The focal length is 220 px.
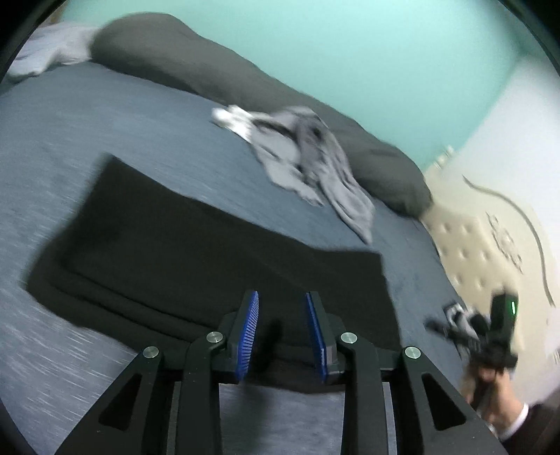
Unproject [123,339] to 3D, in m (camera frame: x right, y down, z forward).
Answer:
(-0.129, 0.083, 0.125)

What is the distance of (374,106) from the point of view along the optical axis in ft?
2.888

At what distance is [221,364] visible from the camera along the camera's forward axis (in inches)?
2.48

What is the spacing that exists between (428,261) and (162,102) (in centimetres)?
117.4

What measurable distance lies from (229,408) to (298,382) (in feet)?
0.257

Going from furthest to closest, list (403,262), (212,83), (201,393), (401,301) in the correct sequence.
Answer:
1. (403,262)
2. (212,83)
3. (401,301)
4. (201,393)

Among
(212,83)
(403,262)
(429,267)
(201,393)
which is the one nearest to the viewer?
(201,393)

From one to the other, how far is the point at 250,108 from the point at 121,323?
697 mm

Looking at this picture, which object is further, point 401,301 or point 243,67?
point 243,67

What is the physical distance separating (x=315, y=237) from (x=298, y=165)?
22.9 centimetres

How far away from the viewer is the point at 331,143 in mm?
727

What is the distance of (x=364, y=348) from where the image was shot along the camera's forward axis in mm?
67

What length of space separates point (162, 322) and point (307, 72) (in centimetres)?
104.0

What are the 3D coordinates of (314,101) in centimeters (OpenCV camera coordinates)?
(14.0, -57.6, 77.8)

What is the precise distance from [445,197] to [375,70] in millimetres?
825

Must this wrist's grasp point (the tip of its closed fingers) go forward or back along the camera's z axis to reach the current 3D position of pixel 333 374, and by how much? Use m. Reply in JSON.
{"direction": "back", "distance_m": 0.070}

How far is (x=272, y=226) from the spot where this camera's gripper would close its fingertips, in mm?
237

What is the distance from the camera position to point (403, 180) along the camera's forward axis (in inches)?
35.15

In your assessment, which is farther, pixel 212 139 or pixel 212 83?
pixel 212 83

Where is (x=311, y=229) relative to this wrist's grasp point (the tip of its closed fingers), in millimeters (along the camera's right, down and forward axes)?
(60, -51, 305)

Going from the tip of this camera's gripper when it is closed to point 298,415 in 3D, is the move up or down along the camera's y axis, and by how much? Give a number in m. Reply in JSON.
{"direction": "down", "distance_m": 0.157}

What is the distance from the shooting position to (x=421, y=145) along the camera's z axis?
1035 millimetres

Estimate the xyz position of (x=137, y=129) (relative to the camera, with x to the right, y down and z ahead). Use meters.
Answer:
(-0.280, -0.209, 0.309)

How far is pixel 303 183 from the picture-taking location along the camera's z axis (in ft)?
1.792

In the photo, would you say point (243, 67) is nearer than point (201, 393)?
No

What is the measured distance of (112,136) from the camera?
259 millimetres

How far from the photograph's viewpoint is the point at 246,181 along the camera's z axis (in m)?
0.402
